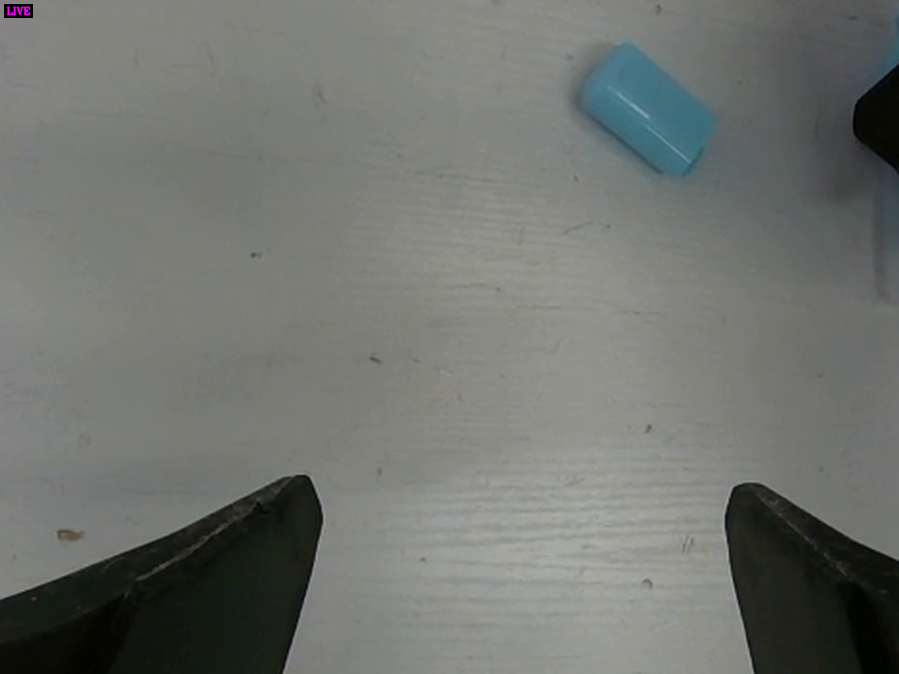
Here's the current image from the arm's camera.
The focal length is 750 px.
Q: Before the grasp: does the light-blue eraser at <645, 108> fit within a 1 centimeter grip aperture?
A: no
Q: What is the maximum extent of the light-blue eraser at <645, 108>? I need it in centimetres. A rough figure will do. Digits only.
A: 4
